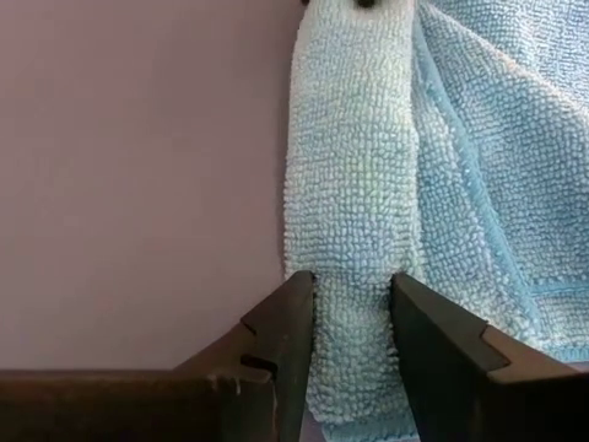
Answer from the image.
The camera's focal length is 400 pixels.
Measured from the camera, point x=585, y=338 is 10.9 centimetres away.
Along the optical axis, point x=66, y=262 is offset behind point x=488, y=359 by 4.5 centimetres.
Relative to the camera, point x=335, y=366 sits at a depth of 9.5 centimetres.
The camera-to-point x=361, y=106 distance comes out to 10.8 centimetres.
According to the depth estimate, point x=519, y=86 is 12.1 centimetres from the camera.
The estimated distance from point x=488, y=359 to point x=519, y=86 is 9.7 centimetres.
